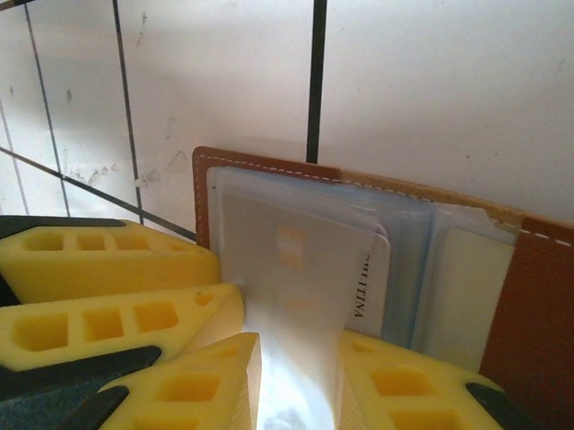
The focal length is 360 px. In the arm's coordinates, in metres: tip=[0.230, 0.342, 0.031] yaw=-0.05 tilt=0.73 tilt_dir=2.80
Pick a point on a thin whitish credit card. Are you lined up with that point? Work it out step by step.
Thin whitish credit card: at (291, 270)
Where the gripper would land if lowered vertically: (305, 341)
Error right in the image ≈ -0.005 m
Error up in the image ≈ 0.020 m
Image right, in the arm's axes = (cos(yaw), sin(yaw)) = (cos(-0.05), sin(-0.05)) = (0.999, -0.050)
Image up, in the arm's axes = (-sin(yaw), cos(yaw)) = (0.050, 0.999)
Move = error right * image right + error up * image up = -0.005 * (0.999, -0.050) + 0.020 * (0.050, 0.999) = (-0.004, 0.020) m
New position = tip + move = (0.230, 0.342) + (-0.004, 0.020) = (0.226, 0.362) m
Length of the move = sqrt((-0.004)^2 + 0.020^2) = 0.02040 m
Lined up (within 0.02 m)? 0.02040 >= 0.02, so no
